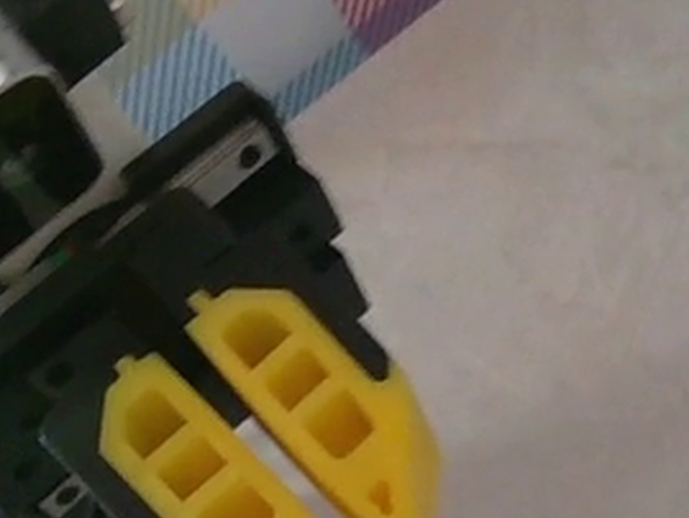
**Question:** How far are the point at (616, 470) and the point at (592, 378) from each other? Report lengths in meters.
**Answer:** 0.053

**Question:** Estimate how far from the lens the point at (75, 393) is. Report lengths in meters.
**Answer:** 0.188

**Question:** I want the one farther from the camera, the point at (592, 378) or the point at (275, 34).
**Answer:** point at (275, 34)

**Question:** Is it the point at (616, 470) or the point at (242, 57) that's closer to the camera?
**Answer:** point at (616, 470)

